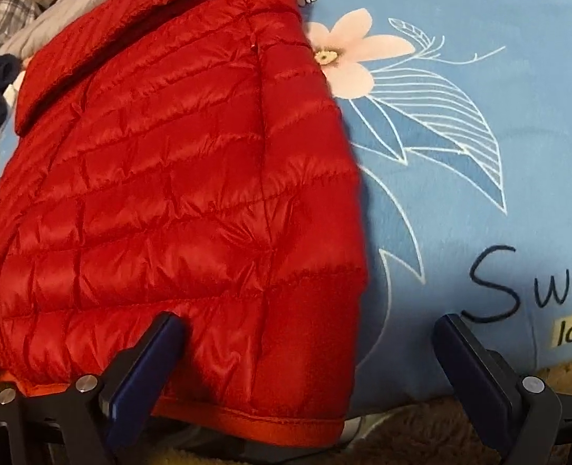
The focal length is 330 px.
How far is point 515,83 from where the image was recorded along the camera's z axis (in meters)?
0.112

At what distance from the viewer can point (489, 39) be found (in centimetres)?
12.8

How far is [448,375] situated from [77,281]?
0.518 feet

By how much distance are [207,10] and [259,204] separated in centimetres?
17.1

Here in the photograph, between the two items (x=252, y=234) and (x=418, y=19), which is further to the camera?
(x=418, y=19)

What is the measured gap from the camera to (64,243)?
14.4cm

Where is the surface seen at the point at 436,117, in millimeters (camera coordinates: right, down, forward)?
(64, -49, 121)

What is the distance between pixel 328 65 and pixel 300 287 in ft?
0.405

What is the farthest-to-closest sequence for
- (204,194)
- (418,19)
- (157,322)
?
(418,19) > (204,194) > (157,322)

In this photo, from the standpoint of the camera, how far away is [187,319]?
110 millimetres

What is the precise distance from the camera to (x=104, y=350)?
111mm

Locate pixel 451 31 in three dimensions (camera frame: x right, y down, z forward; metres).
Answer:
(0.090, -0.113, 0.139)

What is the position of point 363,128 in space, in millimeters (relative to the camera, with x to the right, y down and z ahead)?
(33, -45, 132)

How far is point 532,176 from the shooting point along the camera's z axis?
9.7cm

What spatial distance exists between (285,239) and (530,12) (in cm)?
20.8

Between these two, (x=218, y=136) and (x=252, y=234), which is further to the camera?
(x=218, y=136)

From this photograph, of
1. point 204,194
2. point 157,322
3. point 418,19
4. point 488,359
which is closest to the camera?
point 488,359

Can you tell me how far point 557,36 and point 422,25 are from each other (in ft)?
0.283

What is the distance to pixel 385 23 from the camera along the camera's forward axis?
0.159 m

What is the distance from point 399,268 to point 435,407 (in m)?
0.053

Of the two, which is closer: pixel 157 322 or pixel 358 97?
pixel 157 322

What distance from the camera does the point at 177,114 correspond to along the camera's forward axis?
0.162 metres

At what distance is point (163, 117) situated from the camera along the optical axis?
0.542 ft
